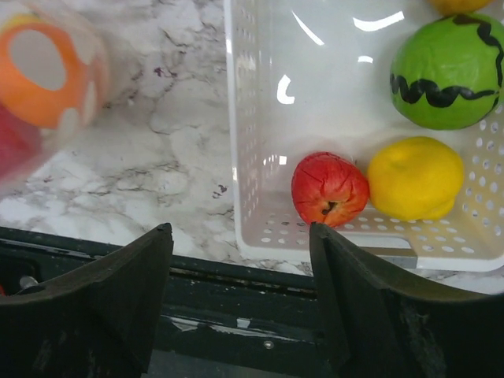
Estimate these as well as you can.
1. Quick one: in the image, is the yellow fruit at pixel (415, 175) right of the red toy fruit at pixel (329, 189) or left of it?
right
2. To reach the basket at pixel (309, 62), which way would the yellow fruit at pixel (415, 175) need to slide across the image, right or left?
left
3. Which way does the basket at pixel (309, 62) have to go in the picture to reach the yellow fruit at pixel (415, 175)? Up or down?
down
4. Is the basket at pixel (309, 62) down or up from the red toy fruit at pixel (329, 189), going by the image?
up
